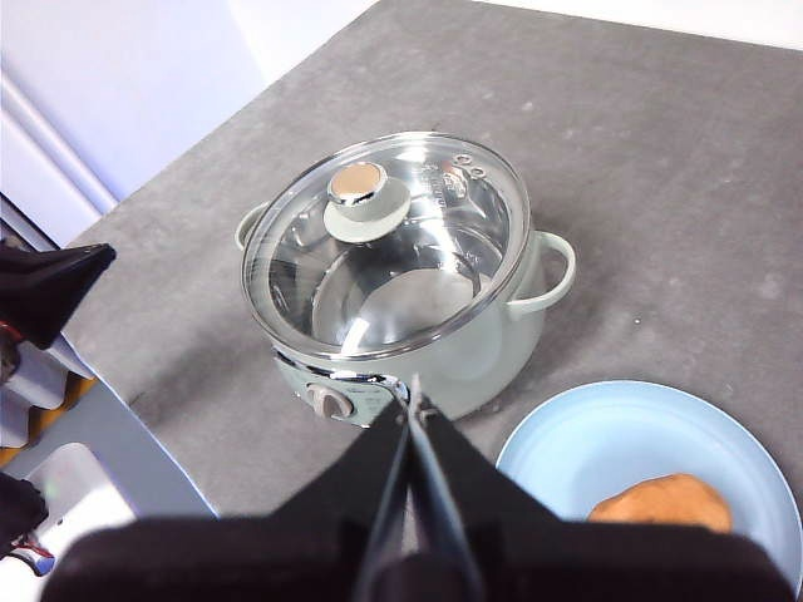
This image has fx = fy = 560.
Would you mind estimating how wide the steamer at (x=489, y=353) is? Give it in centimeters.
23.5 centimeters

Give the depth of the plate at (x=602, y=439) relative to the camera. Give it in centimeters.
44.3 centimeters

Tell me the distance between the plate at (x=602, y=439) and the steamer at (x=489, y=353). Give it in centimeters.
11.2 centimeters

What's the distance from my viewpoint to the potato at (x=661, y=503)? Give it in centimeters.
35.9 centimeters

